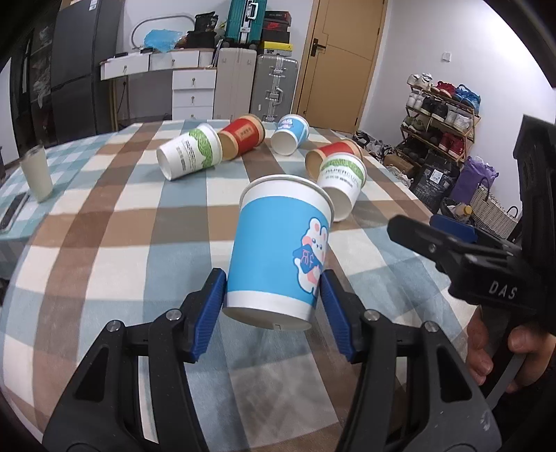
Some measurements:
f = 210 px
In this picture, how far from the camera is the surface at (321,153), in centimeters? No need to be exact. 37 cm.
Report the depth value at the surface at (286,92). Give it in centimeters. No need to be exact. 197 cm.
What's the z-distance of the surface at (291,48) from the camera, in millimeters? 1849 mm.
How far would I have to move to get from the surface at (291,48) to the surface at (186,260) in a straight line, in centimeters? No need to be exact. 260 cm.
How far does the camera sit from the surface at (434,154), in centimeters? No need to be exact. 156 cm.
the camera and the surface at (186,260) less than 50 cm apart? Yes.
